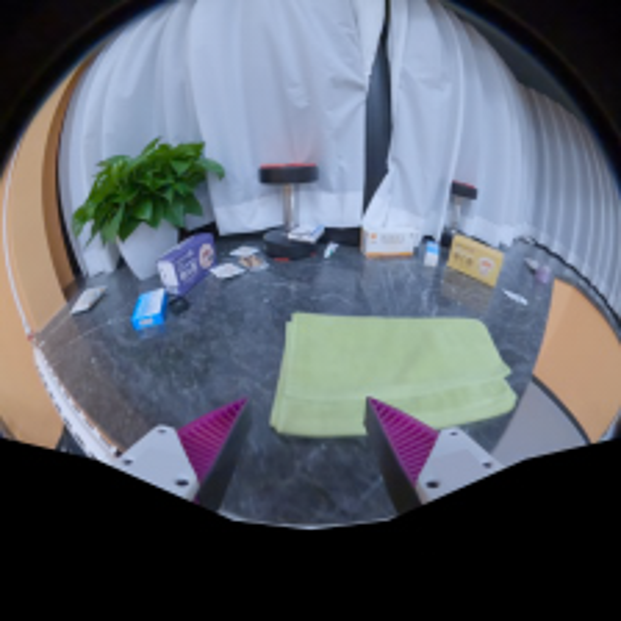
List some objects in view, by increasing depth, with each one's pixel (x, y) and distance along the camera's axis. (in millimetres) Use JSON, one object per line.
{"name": "green folded towel", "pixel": [442, 372], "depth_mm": 311}
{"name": "green potted plant", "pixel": [140, 203], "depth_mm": 428}
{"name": "blue box", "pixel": [151, 309], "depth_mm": 433}
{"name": "purple box", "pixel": [187, 264], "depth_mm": 523}
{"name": "yellow box", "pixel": [467, 256], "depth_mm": 599}
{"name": "white card", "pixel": [225, 270], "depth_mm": 618}
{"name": "black round stand", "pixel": [278, 245], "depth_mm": 645}
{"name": "white orange box", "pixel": [392, 242], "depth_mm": 683}

